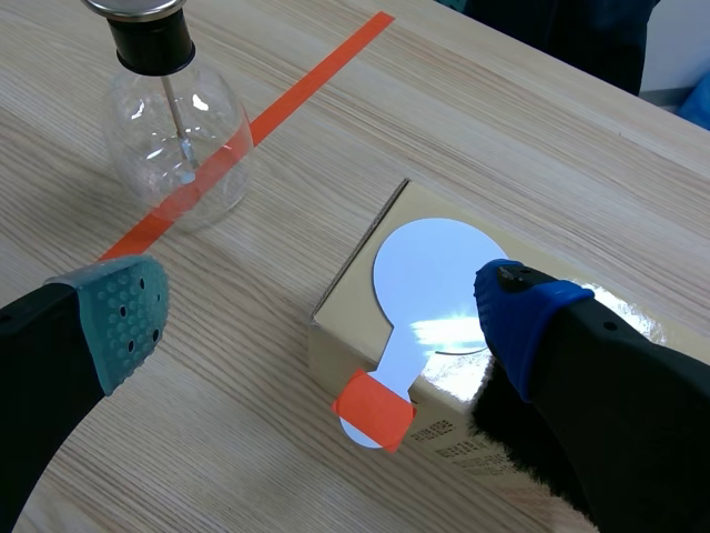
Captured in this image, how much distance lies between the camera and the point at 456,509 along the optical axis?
0.833ft

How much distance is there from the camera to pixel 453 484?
260 millimetres

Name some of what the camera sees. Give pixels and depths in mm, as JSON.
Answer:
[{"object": "paddle", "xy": [427, 284], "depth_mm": 203}]

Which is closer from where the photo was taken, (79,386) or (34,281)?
(79,386)

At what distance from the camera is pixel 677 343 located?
0.203 m

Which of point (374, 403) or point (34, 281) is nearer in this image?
point (374, 403)

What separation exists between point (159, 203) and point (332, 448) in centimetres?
19.7

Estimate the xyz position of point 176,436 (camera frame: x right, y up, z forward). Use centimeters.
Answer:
(-11.0, -10.3, 25.5)

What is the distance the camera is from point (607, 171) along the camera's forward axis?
39.9cm

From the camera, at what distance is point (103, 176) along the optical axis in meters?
0.335

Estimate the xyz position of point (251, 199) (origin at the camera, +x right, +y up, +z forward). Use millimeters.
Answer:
(-86, 51, 340)

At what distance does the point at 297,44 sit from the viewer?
1.425 feet

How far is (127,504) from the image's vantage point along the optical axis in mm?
237

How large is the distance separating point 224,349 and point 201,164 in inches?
4.69

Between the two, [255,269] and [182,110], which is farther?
[255,269]

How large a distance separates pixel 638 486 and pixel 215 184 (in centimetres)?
28.0

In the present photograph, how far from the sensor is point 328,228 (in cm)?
33.6

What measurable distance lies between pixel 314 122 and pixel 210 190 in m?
0.134
